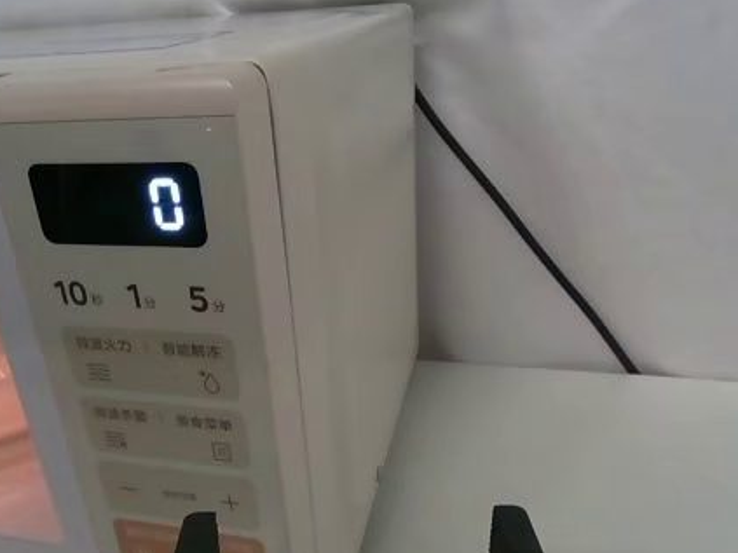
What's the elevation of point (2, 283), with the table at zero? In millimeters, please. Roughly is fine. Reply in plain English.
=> It's 193 millimetres up.
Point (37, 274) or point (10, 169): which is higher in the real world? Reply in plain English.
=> Point (10, 169) is higher.
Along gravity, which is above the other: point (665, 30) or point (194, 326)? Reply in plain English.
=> It's point (665, 30).
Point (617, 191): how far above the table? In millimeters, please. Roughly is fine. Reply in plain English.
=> It's 135 millimetres up.
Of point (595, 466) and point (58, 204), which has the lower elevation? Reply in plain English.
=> It's point (595, 466).
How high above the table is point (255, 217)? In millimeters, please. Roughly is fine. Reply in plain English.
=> Its height is 215 millimetres.
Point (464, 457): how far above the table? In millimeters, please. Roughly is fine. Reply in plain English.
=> Its height is 0 millimetres.
